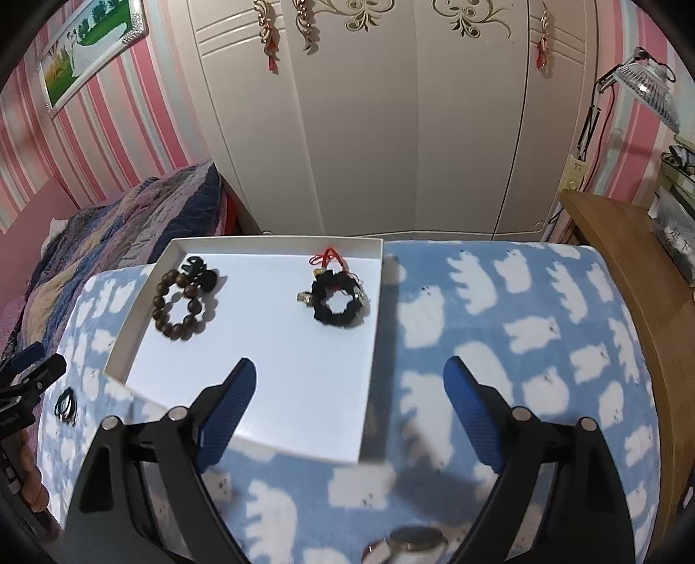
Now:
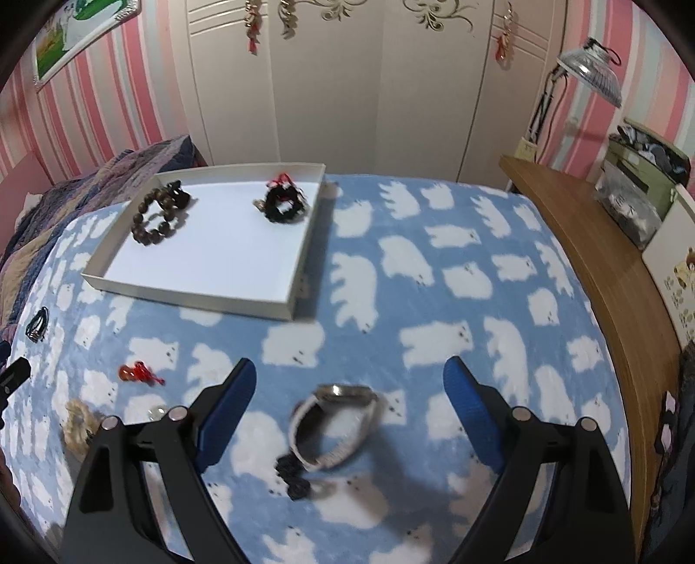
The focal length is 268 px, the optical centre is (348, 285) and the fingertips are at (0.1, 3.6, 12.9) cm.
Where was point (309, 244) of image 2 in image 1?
[374, 362]
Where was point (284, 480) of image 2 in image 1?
out of view
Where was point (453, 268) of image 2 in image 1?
[533, 379]
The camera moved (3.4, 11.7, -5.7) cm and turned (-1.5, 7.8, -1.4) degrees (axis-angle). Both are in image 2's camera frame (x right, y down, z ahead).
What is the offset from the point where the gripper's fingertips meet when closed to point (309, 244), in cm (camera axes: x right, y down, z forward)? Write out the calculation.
Same point in image 1: (374, 362)
Lens distortion: small
Corrected for the turn = (374, 362) rotated by (1.5, -7.8, 1.4) degrees = (336, 354)
Parallax in y = 354 − 244 = 110 px
Pixels from centre = 354 − 285 = 69 px
Depth = (focal length × move down − pixels from centre × move ahead) ÷ parallax = (268 × 11.7 − 69 × (-5.7)) ÷ 110 = (3135.6 − (-393.3)) ÷ 110 = 3528.9 ÷ 110 = 32.1 cm
Right of the camera = (x − centre x) × depth ÷ focal length = (309 − 348) × 32.1 ÷ 268 = -4.7 cm
Down from the camera = (y − centre y) × depth ÷ focal length = (244 − 285) × 32.1 ÷ 268 = -4.9 cm
From the fingertips = (right, down, depth) − fingertips = (-4.7, -4.9, 32.1) − (0.1, 3.6, 12.9) = (-4.8, -8.5, 19.2) cm
Would the fingertips close on that exact spot? no
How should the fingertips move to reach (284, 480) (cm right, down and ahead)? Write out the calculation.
Same point in image 1: out of view, so can't triangulate
Estimated depth ≈ 16.6 cm
Right of the camera ≈ -5.0 cm
Down from the camera ≈ 15.4 cm
From the fingertips = (right, down, depth) − fingertips = (-5.0, 15.4, 16.6) − (0.1, 3.6, 12.9) = (-5.1, 11.8, 3.7) cm
Would the fingertips close on that exact spot? no
